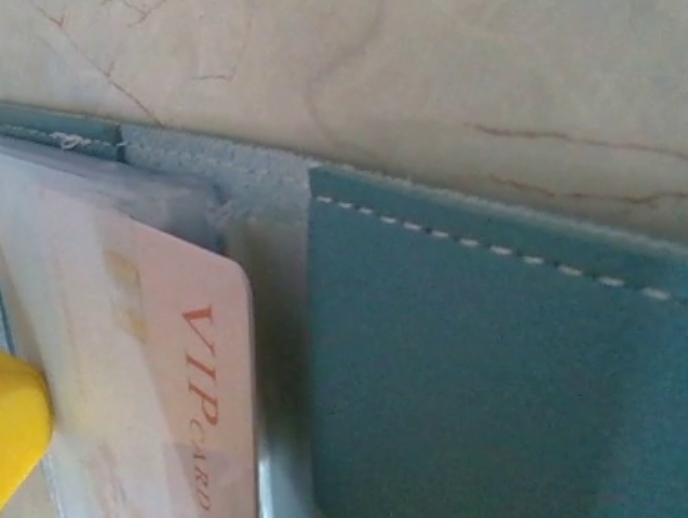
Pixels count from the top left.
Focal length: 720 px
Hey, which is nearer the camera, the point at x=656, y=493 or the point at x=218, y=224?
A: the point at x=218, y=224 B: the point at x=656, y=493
B: the point at x=656, y=493
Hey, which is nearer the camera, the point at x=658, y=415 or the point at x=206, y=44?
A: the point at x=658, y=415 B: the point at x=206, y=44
A: the point at x=658, y=415
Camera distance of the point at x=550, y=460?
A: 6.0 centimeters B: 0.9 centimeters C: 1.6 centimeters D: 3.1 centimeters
A: 6.0 centimeters
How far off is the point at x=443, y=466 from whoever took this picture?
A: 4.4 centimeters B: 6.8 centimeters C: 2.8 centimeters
B: 6.8 centimeters
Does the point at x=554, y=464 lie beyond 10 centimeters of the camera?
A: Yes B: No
B: No
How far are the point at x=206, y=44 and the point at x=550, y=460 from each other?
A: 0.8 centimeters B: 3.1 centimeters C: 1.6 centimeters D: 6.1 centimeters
D: 6.1 centimeters
